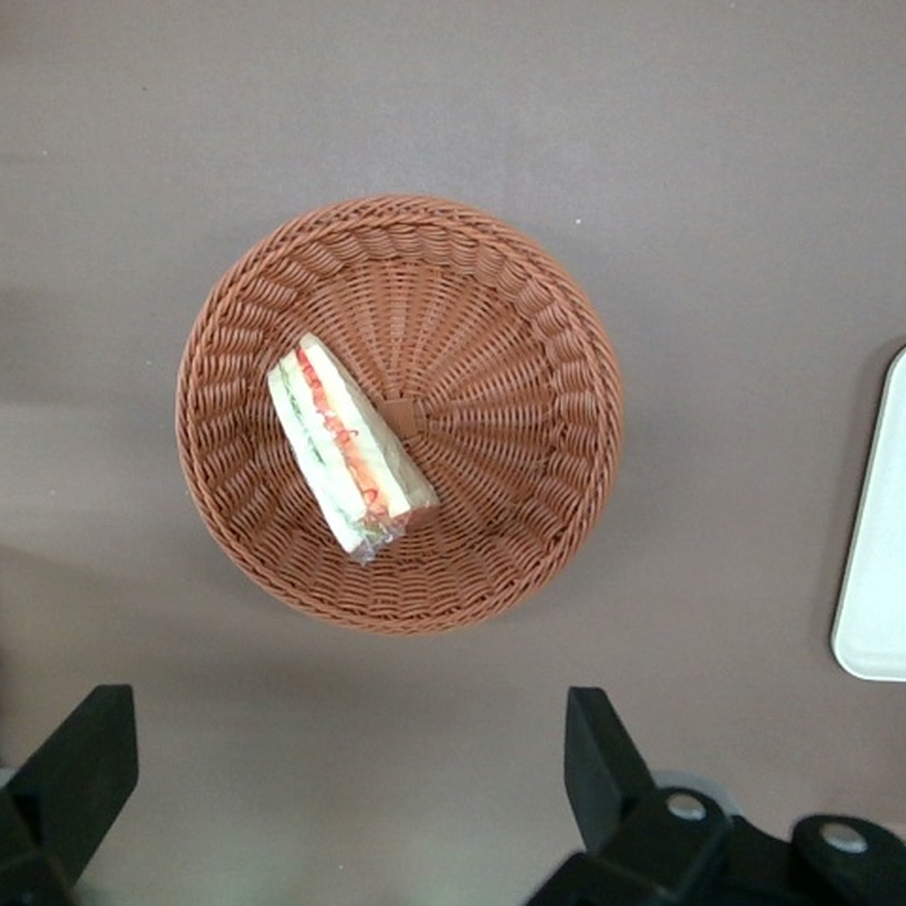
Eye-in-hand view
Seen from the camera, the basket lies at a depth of 0.51m.
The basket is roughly 0.29m across.
